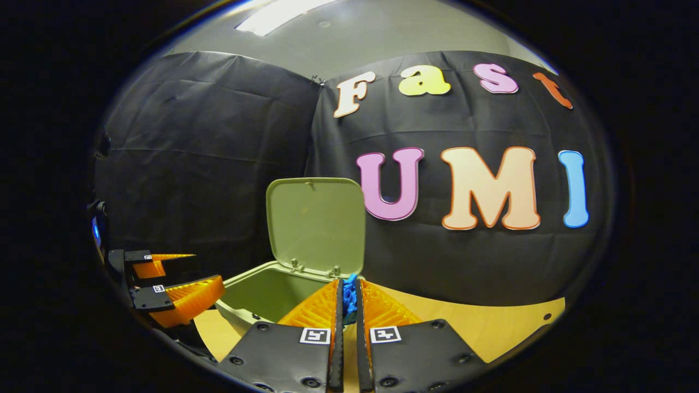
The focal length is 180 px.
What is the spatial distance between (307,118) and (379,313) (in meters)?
1.224

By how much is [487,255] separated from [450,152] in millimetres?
408

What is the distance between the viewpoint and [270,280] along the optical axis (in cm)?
27.8

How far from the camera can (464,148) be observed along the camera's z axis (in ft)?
1.544

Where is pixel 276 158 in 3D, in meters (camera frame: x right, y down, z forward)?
(-0.387, -0.347, 0.901)

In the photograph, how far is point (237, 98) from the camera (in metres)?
0.664

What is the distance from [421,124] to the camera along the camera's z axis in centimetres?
56.8

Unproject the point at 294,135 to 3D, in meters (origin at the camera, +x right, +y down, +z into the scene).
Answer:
(-0.312, -0.534, 0.959)

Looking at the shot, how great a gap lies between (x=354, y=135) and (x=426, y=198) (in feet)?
1.633

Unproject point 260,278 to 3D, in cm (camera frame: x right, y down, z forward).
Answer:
(-14.6, 12.5, 26.1)

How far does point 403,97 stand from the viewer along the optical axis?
0.605m

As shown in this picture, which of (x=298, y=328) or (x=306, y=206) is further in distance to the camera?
(x=306, y=206)

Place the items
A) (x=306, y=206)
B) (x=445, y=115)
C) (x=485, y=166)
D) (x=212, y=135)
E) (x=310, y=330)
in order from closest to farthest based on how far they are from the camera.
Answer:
(x=310, y=330) → (x=306, y=206) → (x=485, y=166) → (x=445, y=115) → (x=212, y=135)

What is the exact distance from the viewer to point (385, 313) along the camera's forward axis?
8.7 centimetres

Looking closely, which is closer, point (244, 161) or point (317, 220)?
point (317, 220)

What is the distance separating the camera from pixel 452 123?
1.601ft

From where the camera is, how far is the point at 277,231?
288 mm

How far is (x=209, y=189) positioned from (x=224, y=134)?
0.345m

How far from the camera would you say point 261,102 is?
2.541 ft

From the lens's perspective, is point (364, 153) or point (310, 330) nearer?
point (310, 330)

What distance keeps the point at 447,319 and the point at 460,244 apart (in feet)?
0.947

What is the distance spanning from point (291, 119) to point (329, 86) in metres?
0.394

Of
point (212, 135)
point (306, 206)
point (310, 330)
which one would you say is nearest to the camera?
point (310, 330)
